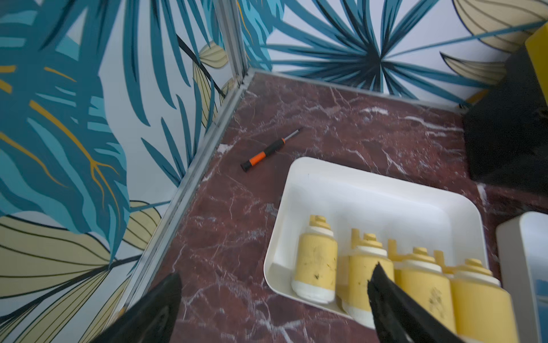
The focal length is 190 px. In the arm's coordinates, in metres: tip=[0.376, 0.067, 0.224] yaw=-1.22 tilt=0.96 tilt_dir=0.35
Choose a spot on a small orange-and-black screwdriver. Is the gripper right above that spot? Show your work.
Small orange-and-black screwdriver: at (267, 151)
Spot straight below the gripper: (273, 279)
Error right in the picture ≈ -0.011 m
Error up in the picture ≈ 0.198 m
Picture right, in the arm's axes = (cos(yaw), sin(yaw)) = (cos(-1.22), sin(-1.22)) = (0.344, -0.939)
Picture up, in the arm's axes = (-sin(yaw), cos(yaw)) = (0.939, 0.344)
Move = error right × picture right + error up × picture up = -0.011 × (0.344, -0.939) + 0.198 × (0.939, 0.344) = (0.182, 0.078) m
Target = tip + move = (0.376, 0.067) + (0.182, 0.078) = (0.558, 0.145) m
Length of the move = √(0.182² + 0.078²) = 0.198 m
Lined up (within 0.02 m)? 0.198 ≥ 0.02, so no
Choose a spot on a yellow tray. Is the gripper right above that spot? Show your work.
Yellow tray: at (277, 272)
Spot straight below the gripper: (273, 279)
Error right in the picture ≈ 0.006 m
Error up in the picture ≈ 0.008 m
Picture right, in the arm's axes = (cos(yaw), sin(yaw)) = (cos(-1.22), sin(-1.22)) = (0.344, -0.939)
Picture up, in the arm's axes = (-sin(yaw), cos(yaw)) = (0.939, 0.344)
Move = error right × picture right + error up × picture up = 0.006 × (0.344, -0.939) + 0.008 × (0.939, 0.344) = (0.010, -0.003) m
Target = tip + move = (0.376, 0.067) + (0.010, -0.003) = (0.386, 0.064) m
Length of the move = √(0.010² + (-0.003)²) = 0.010 m
Lined up (within 0.02 m)? 0.010 < 0.02, so yes
